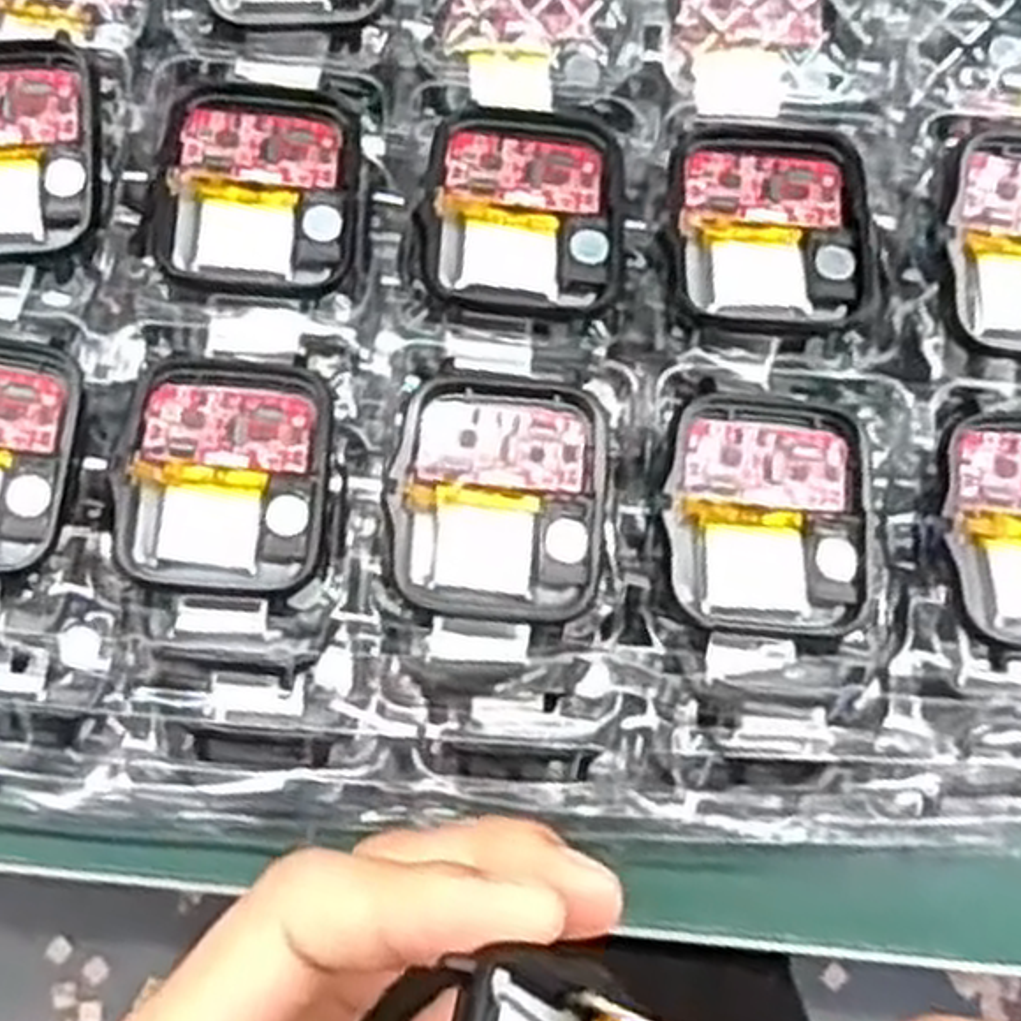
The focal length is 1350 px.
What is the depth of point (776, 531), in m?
0.241
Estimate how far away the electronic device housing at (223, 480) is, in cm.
24.5
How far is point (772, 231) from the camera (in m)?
0.255
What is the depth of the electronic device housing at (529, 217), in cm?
26.0
